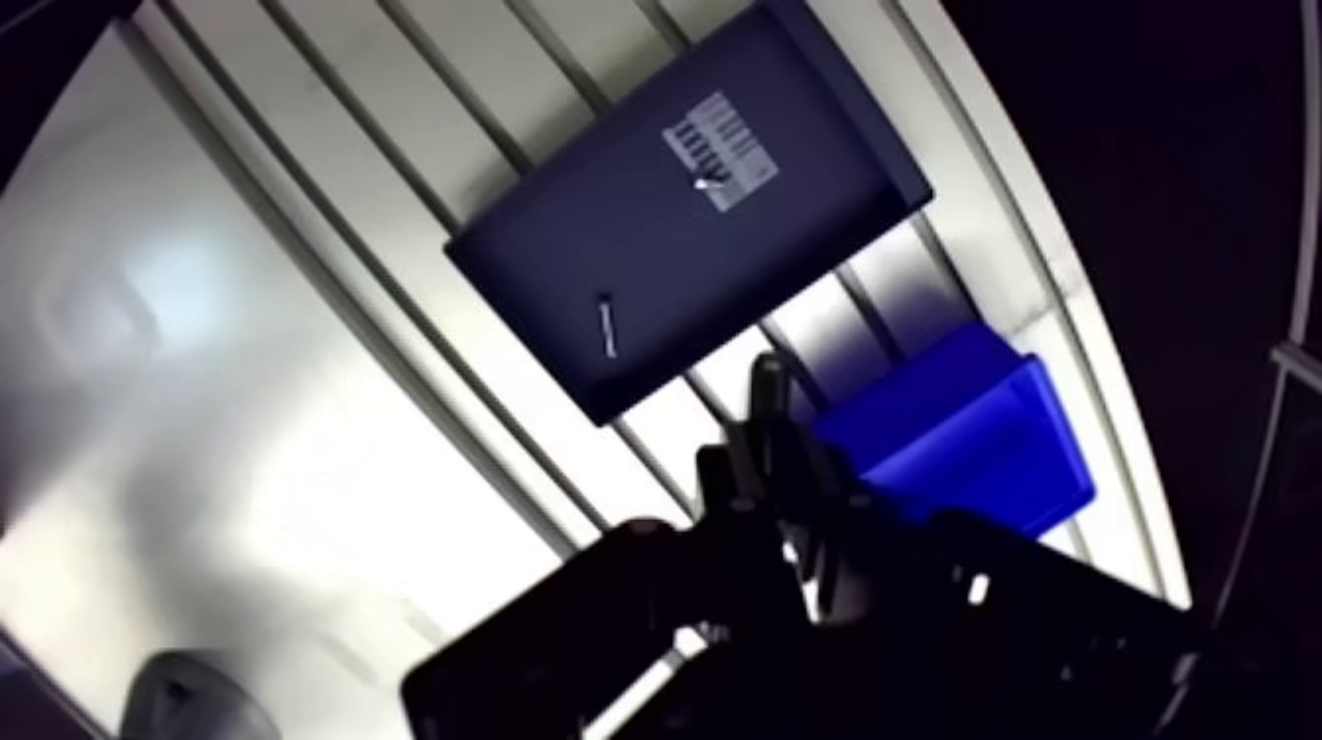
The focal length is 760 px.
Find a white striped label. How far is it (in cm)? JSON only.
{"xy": [713, 142], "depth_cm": 35.5}
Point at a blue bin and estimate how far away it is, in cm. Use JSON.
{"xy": [998, 469], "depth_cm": 41.1}
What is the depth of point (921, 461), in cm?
42.7
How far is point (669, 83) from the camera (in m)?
0.344
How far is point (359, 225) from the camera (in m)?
0.384
